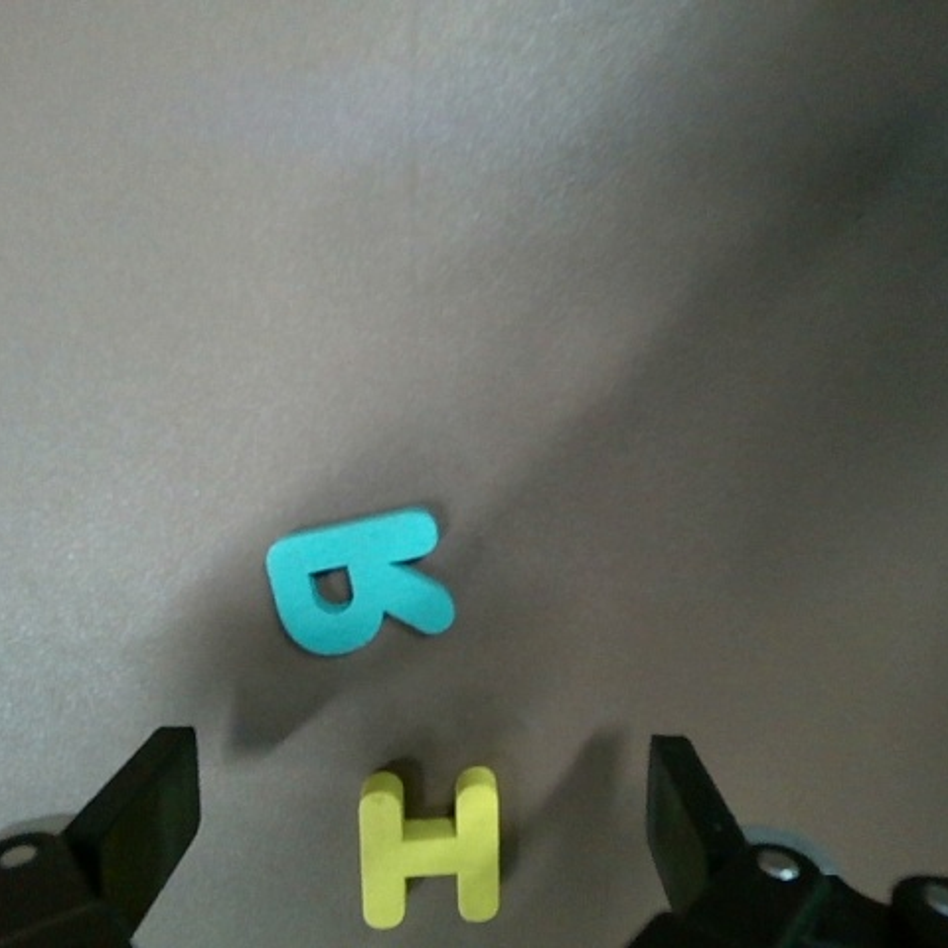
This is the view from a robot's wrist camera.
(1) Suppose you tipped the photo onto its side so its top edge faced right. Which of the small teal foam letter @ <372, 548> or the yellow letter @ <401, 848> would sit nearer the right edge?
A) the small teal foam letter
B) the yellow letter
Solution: A
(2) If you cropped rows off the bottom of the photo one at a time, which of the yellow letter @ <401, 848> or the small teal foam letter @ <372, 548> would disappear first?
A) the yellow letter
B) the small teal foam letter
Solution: A
